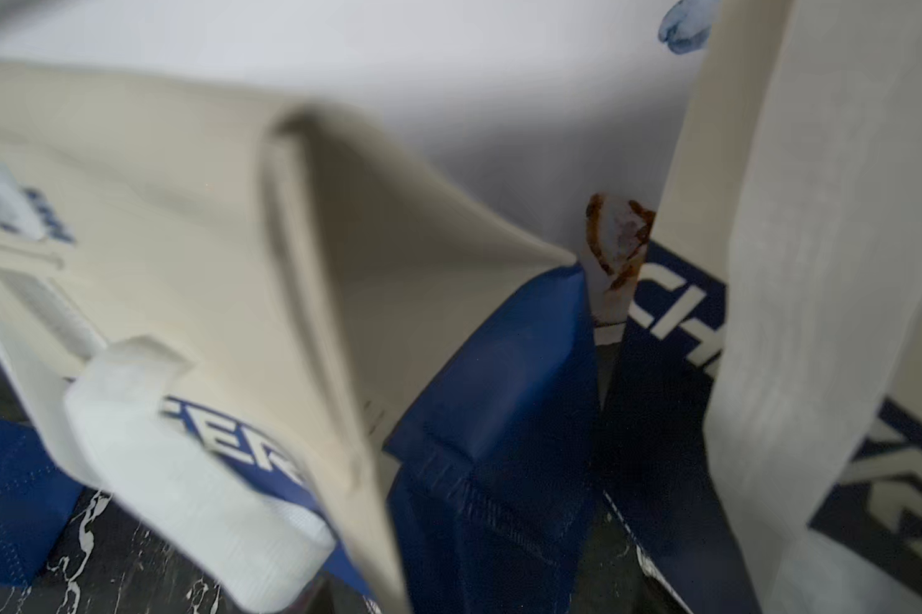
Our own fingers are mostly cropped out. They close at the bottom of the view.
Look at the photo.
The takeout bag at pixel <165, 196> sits 3.6 inches from the gripper's fingertips.
